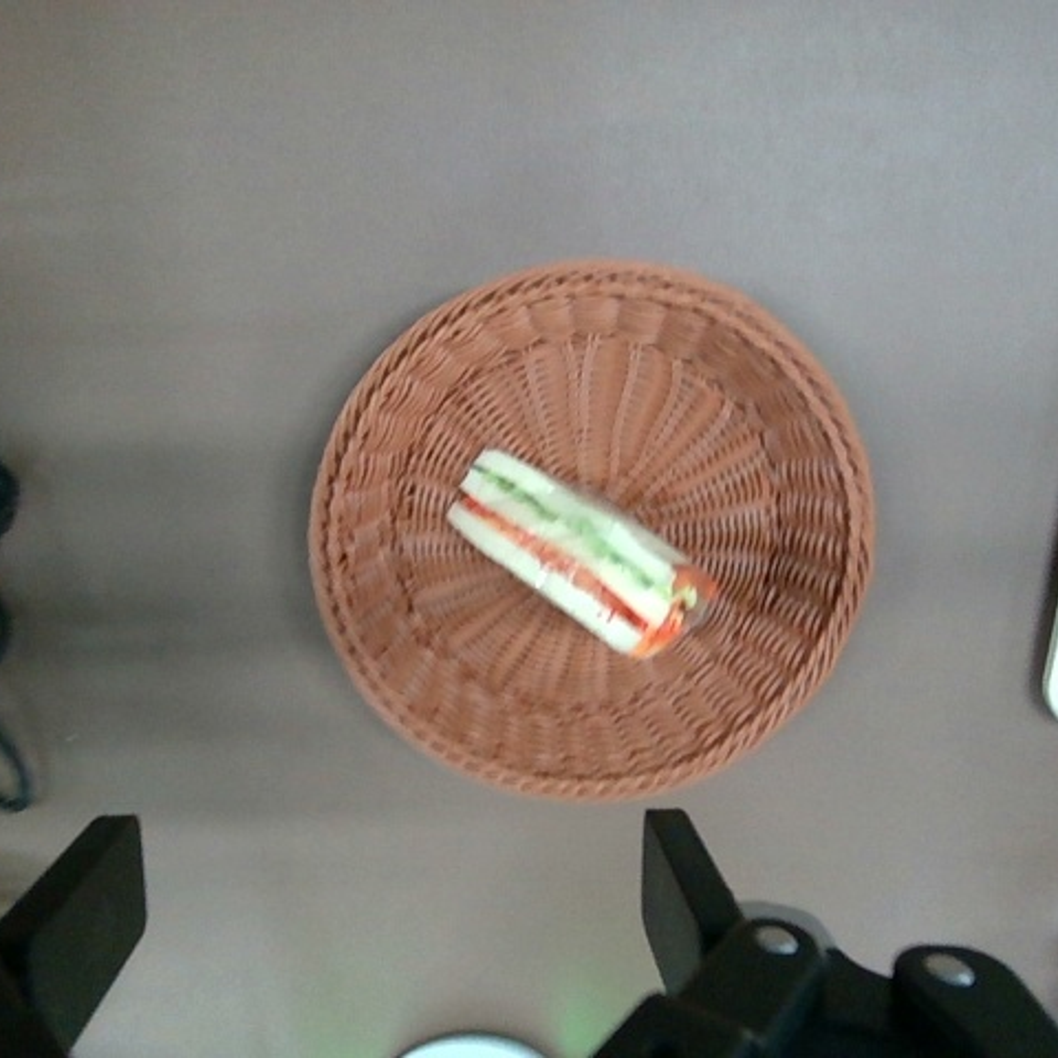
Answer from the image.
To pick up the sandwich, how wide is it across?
2.1in
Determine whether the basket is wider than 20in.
no
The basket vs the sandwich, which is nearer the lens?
the sandwich
